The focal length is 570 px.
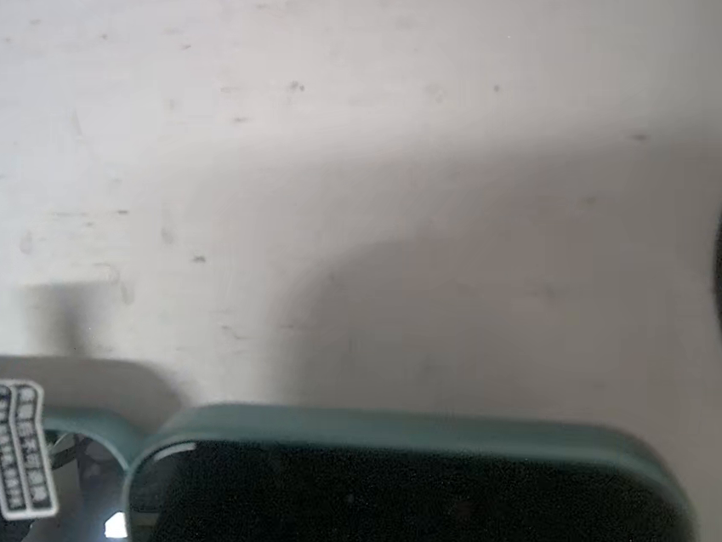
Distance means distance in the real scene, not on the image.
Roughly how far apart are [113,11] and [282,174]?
0.039m

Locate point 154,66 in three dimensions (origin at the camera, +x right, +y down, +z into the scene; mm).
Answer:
(-35, -32, 101)

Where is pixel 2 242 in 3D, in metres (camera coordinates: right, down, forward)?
(-0.064, -0.005, 0.108)

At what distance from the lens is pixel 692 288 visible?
0.087m

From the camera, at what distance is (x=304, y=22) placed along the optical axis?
0.313 feet

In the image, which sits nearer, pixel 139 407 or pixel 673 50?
pixel 673 50

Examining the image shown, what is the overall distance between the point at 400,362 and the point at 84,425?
52mm

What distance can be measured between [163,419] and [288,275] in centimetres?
3.4

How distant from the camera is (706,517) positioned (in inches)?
3.53

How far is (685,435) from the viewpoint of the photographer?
89 millimetres

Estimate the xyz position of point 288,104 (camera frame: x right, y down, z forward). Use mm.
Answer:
(-12, -26, 97)

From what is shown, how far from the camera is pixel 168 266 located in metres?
0.103

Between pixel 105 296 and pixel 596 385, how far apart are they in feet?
0.282

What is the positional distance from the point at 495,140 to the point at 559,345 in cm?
3.3

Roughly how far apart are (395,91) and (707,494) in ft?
0.262

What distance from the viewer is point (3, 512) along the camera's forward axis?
0.100m

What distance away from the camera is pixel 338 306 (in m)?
0.098

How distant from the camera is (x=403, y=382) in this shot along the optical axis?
0.097m

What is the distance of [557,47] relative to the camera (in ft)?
0.291
